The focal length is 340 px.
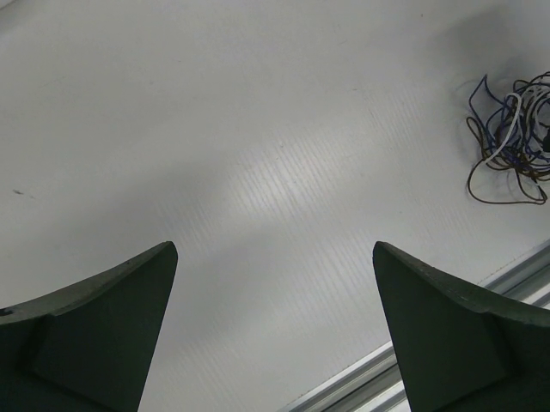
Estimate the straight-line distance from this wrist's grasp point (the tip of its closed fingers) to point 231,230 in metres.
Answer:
0.15

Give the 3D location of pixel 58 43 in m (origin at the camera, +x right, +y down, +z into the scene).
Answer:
(-0.165, -0.138, 0.268)

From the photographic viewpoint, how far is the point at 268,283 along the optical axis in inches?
11.84

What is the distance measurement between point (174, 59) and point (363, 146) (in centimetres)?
18.0

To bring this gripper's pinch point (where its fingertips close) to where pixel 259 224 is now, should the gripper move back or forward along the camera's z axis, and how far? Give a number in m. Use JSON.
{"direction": "forward", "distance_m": 0.147}

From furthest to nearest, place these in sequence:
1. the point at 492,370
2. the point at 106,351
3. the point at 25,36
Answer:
the point at 25,36
the point at 106,351
the point at 492,370

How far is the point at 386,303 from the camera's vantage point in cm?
13.3

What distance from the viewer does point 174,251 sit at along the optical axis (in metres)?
0.15

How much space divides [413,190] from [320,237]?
102 mm

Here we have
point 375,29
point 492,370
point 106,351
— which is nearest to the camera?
point 492,370

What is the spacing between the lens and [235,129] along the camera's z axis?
290 mm

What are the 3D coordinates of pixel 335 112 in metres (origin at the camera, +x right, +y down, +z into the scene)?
(0.062, -0.092, 0.301)

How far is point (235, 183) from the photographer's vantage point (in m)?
0.29

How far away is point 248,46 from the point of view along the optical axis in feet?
0.95

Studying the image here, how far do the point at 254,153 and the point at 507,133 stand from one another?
0.25 meters

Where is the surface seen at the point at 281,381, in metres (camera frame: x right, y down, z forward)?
(0.014, 0.153, 0.308)

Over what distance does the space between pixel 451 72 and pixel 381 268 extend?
27.0cm

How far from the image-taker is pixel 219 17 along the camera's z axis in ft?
0.93

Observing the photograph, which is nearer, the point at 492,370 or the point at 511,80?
the point at 492,370

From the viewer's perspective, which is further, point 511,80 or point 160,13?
point 511,80

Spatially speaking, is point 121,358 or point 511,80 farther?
point 511,80

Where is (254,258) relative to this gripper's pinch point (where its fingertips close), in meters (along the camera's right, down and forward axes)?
(-0.009, 0.022, 0.149)

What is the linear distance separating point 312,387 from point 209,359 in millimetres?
100

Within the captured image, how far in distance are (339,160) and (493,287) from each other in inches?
8.19

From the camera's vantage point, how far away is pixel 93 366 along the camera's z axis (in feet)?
0.28

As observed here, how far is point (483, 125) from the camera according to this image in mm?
321

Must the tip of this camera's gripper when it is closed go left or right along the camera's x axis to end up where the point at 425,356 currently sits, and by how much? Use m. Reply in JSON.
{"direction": "right", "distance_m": 0.049}
